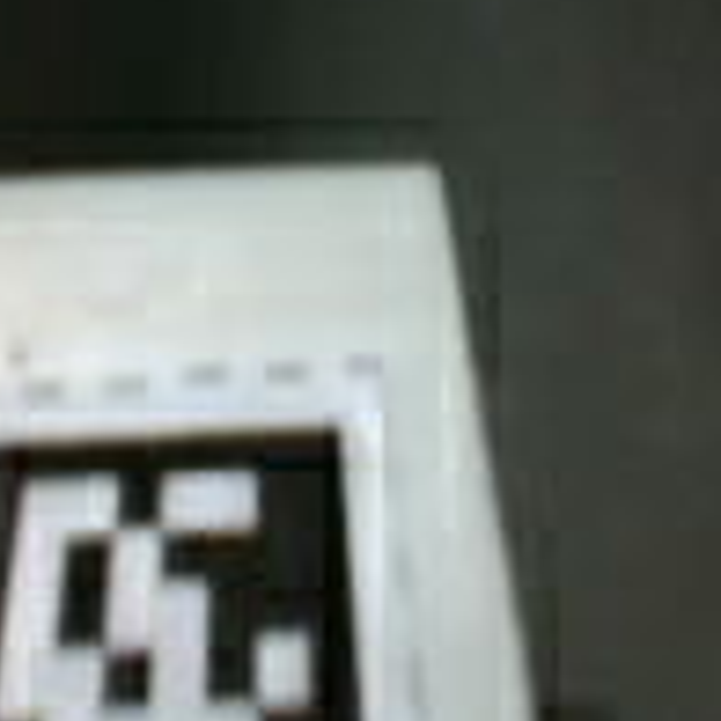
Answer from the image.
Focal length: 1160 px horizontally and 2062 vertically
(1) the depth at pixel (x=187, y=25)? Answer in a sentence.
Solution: Its depth is about 12.8 centimeters.
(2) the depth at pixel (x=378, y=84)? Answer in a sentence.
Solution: Its depth is about 13.2 centimeters.
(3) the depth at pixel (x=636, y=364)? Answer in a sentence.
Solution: Its depth is about 14.7 centimeters.
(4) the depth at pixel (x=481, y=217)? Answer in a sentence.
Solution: Its depth is about 13.9 centimeters.
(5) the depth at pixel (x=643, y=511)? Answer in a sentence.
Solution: Its depth is about 15.5 centimeters.
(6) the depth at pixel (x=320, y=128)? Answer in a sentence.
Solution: Its depth is about 13.3 centimeters.
